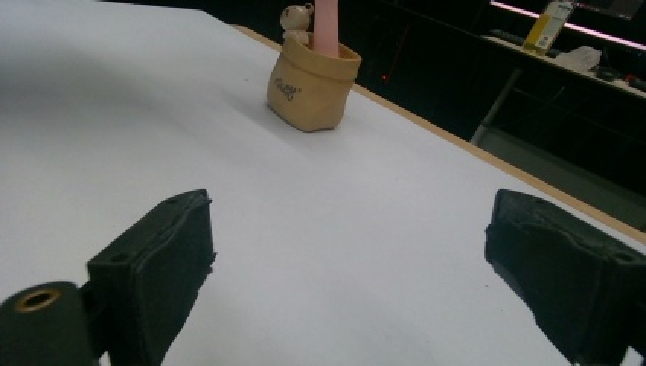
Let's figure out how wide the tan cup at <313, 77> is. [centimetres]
7.5 cm wide.
